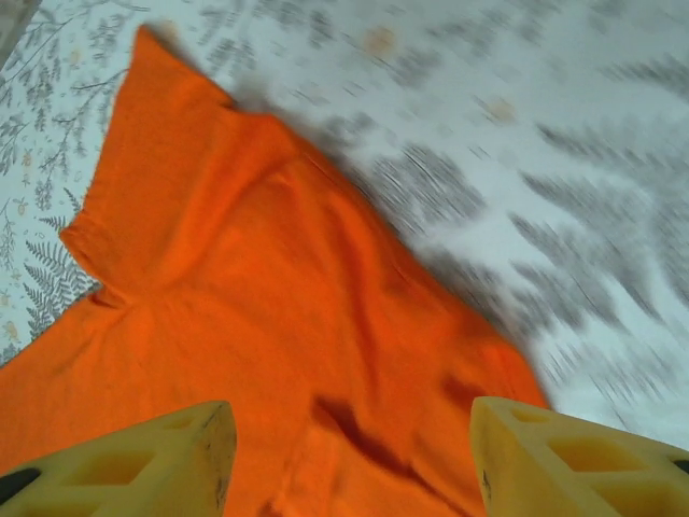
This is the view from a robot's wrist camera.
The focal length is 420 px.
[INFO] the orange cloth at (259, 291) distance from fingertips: 15 cm.
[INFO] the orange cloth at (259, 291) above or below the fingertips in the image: Above.
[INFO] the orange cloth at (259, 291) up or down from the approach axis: Down.
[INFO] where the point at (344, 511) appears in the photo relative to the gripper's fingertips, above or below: Below.
